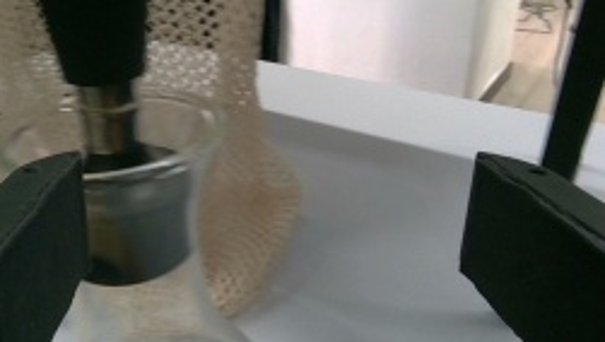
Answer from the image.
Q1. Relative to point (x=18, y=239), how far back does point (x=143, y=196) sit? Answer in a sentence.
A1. My estimate is 1.5 inches.

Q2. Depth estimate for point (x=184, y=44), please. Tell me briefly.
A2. Roughly 9.1 inches.

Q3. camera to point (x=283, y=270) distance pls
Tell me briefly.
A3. Somewhere near 11.7 inches.

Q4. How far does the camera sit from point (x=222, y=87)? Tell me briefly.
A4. Depth: 9.5 inches.

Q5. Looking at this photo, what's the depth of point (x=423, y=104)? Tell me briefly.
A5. Maybe 20.4 inches.

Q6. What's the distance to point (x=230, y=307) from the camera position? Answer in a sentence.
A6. That's 10.0 inches.

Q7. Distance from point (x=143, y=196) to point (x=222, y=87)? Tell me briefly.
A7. Around 5.8 inches, point to point.

